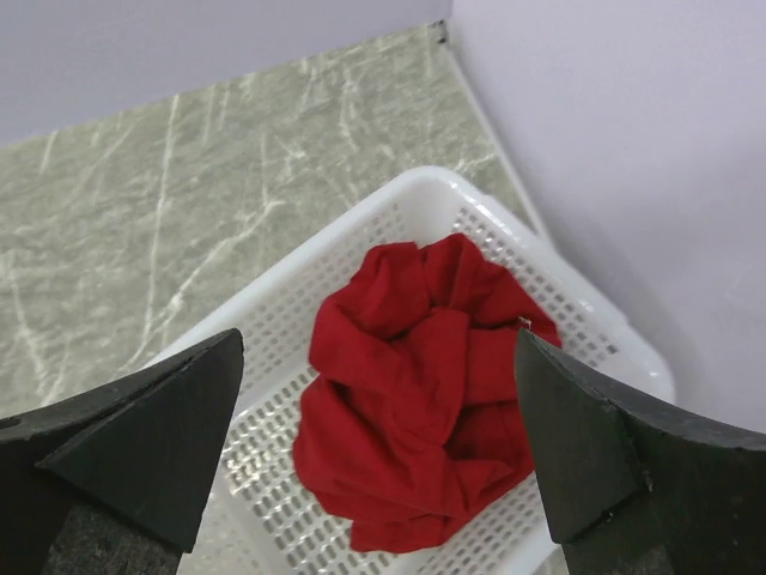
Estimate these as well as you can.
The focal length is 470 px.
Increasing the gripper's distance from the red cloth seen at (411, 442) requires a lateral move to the left.
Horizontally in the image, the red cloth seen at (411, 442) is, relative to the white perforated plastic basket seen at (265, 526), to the right.
